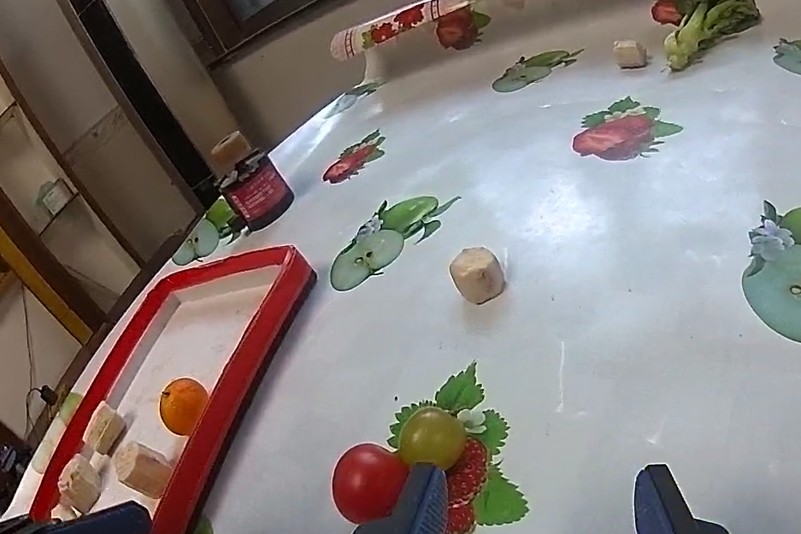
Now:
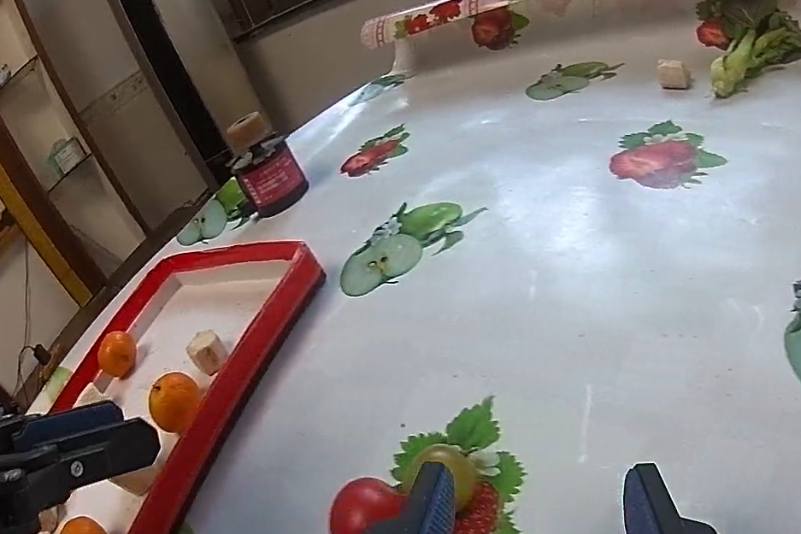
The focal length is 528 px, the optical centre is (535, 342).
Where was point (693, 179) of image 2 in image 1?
[651, 148]
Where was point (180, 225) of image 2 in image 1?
[173, 250]
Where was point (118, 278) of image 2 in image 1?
[117, 309]
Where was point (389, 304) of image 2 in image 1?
[377, 292]
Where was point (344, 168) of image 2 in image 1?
[326, 176]
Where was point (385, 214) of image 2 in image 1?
[368, 214]
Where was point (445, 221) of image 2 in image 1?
[423, 213]
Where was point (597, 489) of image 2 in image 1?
[576, 434]
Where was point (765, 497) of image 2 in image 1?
[733, 426]
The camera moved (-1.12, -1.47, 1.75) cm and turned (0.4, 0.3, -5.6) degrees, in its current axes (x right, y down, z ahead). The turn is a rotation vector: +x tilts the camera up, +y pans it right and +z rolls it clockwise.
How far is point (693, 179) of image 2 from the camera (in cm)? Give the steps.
In image 1: (651, 148)
Lens distortion: too large to triangulate
Depth by eye ~ 29.5 cm
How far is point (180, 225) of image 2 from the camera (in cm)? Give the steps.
In image 1: (173, 250)
Lens distortion: too large to triangulate
Depth by eye ~ 134.9 cm
